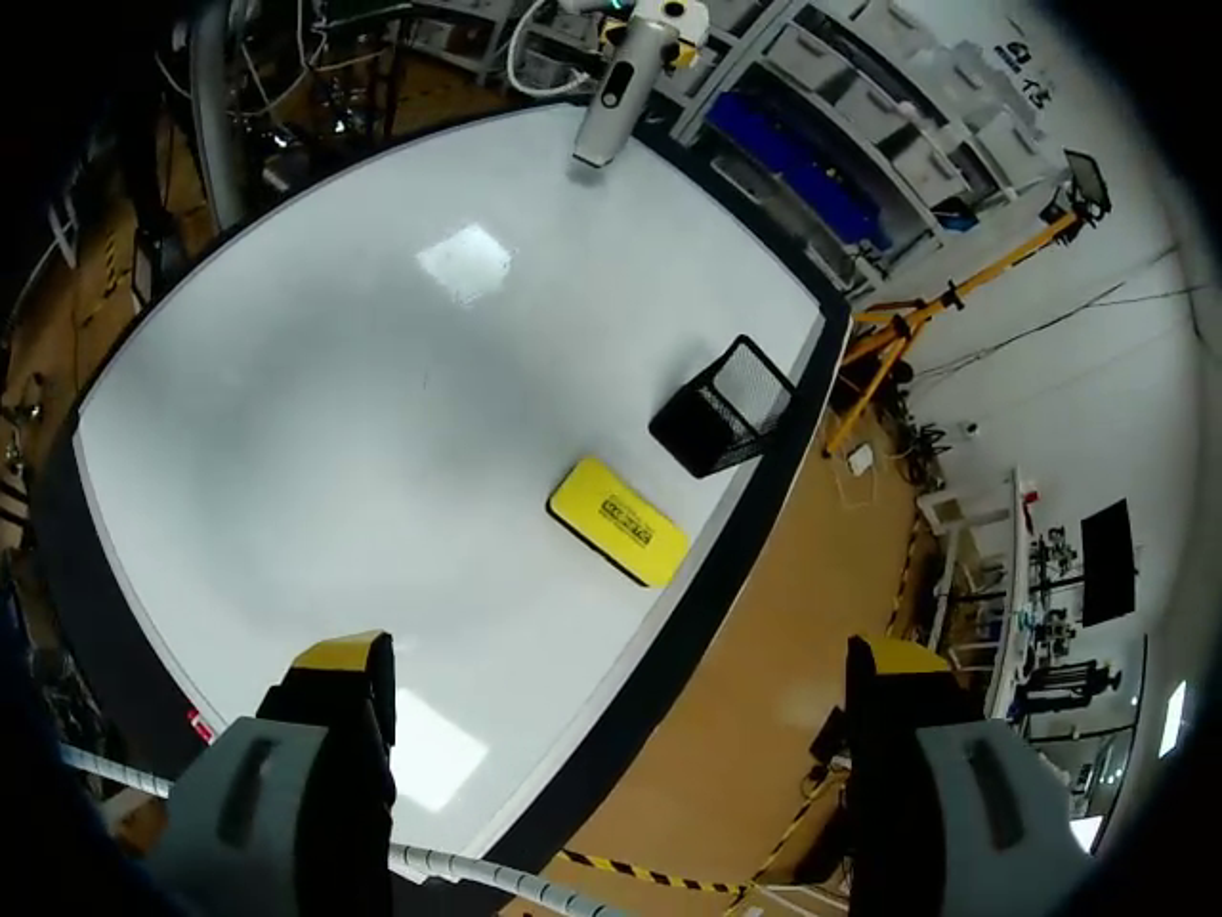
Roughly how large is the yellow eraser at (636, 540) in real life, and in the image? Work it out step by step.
Actual span: about 11.0 cm
Edge pixels: (566, 480), (675, 573)
Apparent span = sqrt((675 - 566)^2 + (573 - 480)^2) = 143 px
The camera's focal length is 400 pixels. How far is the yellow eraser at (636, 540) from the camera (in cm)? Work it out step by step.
Distance = focal length * actual span / apparent span = 400 * 11.0 / 143 = 30.8 cm
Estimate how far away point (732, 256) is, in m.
0.502
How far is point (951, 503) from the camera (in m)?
2.234
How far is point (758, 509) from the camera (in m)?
0.391
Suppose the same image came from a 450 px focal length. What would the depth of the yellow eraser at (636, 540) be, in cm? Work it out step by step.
Distance = focal length * actual span / apparent span = 450 * 11.0 / 143 = 34.6 cm
